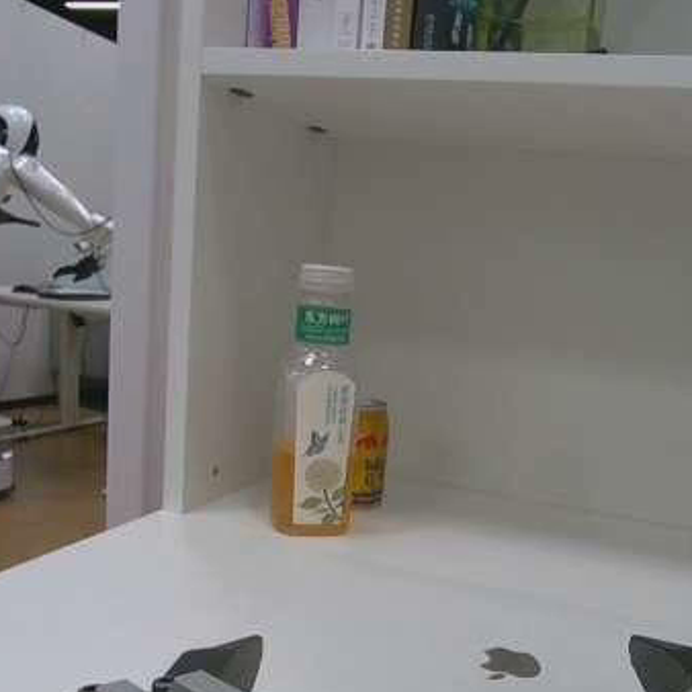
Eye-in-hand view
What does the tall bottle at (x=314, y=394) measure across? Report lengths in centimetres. 5.7 centimetres
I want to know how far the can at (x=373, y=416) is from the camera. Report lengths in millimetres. 689 millimetres
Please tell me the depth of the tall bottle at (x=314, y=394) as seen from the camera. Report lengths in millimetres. 592 millimetres
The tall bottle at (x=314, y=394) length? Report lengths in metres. 0.202 metres
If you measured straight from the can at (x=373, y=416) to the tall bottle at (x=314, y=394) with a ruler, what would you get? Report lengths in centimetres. 10.6 centimetres
